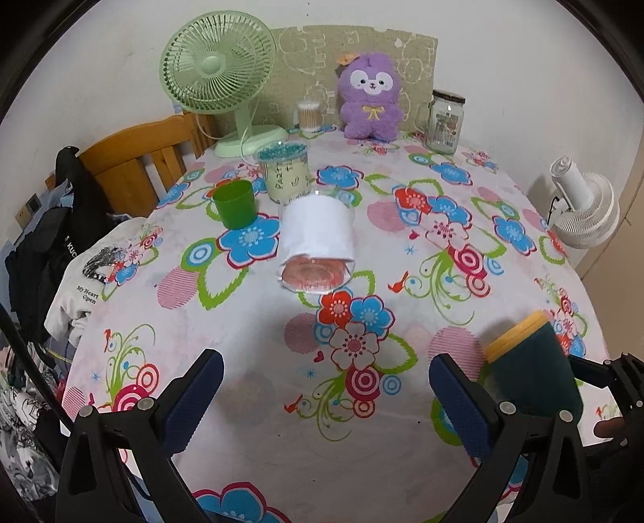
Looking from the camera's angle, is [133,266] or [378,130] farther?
[378,130]

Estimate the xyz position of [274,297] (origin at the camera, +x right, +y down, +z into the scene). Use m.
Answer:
(-0.048, 0.016, 0.234)

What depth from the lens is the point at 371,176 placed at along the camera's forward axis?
37.2 cm

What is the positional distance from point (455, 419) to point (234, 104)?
528 millimetres

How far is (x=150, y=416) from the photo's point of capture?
2.25 inches

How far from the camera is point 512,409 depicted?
0.061 metres

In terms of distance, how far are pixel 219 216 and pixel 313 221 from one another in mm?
155

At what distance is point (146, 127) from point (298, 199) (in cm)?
65.9

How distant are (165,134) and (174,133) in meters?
0.035

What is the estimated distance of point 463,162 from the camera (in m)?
0.433

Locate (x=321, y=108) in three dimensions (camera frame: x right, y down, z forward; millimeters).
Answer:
(-8, -436, 514)

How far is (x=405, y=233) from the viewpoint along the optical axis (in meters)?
0.283

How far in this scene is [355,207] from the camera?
0.318 metres

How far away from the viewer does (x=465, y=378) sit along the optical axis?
85 millimetres

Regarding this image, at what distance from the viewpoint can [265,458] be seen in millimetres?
144

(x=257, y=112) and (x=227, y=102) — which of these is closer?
(x=227, y=102)

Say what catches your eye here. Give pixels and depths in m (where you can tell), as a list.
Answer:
- pale container [286,177]: 0.292 m
- glass jar [445,121]
- flowered table [250,354]: 0.198 m
- white cloth [87,292]

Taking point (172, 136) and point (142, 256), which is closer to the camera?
point (142, 256)
